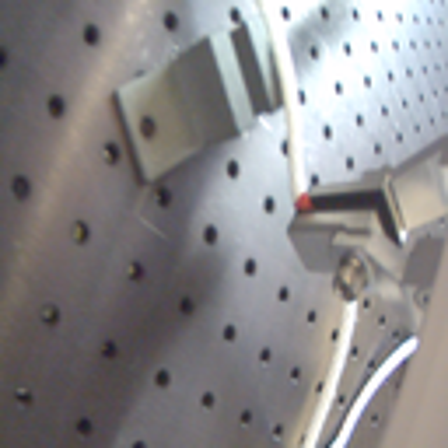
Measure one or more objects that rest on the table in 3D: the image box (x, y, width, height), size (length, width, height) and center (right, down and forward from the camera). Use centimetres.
gray metal bracket: [116, 18, 164, 164], [5.3, 2.9, 2.8], [-0.9, -3.5, 13.3] cm

